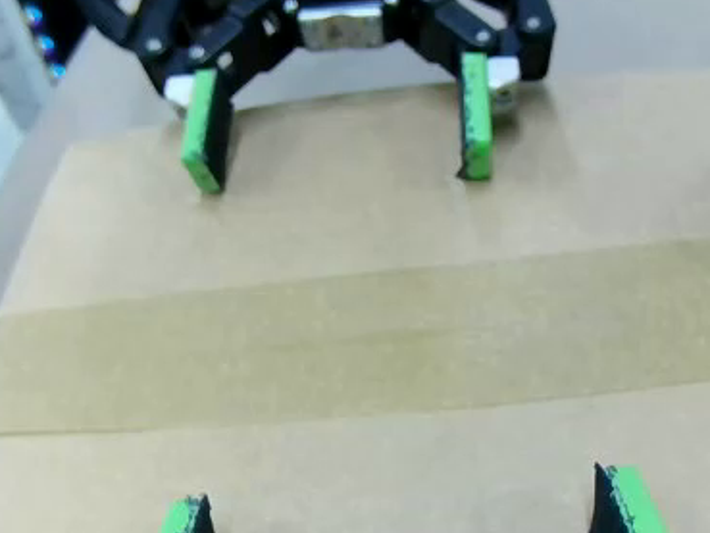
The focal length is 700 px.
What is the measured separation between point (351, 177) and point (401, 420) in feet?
0.324

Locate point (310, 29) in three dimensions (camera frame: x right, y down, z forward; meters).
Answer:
(-0.017, -0.091, 0.257)

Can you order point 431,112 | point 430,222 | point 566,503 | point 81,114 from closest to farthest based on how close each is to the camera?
1. point 566,503
2. point 430,222
3. point 431,112
4. point 81,114

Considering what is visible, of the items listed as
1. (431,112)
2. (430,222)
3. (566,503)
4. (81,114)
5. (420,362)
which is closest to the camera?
(566,503)

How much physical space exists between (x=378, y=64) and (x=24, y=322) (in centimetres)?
34.5

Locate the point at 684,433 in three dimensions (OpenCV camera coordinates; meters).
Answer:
(0.079, 0.039, 0.152)

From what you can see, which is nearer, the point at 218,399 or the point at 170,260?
the point at 218,399

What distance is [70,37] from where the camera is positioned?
1.898 meters

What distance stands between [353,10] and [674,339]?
0.530 ft

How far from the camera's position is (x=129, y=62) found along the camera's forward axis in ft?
1.746

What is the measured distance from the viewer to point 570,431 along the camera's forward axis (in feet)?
0.516

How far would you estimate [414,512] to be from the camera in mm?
148

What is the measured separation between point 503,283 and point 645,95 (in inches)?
4.62

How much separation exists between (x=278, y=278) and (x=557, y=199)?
9.2 cm

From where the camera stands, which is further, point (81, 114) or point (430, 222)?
point (81, 114)

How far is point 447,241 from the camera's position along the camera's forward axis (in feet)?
0.685

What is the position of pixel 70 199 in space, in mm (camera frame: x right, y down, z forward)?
(-110, -28, 256)

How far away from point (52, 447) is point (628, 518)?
0.482 feet

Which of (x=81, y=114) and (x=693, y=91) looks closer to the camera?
(x=693, y=91)

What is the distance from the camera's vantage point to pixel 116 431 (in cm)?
17.7

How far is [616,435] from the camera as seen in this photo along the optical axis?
0.155 m

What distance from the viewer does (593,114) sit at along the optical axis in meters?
0.247

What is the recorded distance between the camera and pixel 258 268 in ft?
0.698
